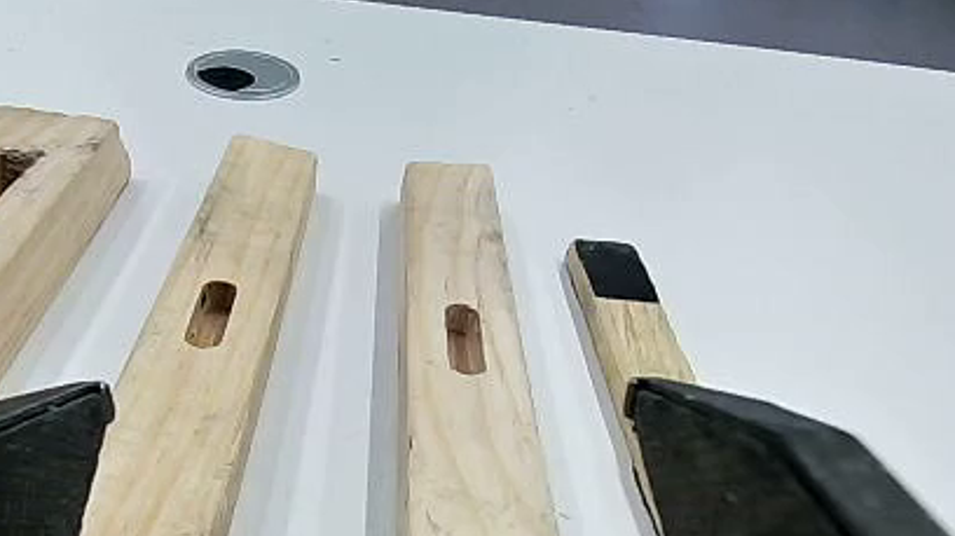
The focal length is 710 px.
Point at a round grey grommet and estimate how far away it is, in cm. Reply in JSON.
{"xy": [232, 73], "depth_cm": 37.1}
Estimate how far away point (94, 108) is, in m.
0.33
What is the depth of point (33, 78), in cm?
34.7
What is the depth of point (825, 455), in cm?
6.6
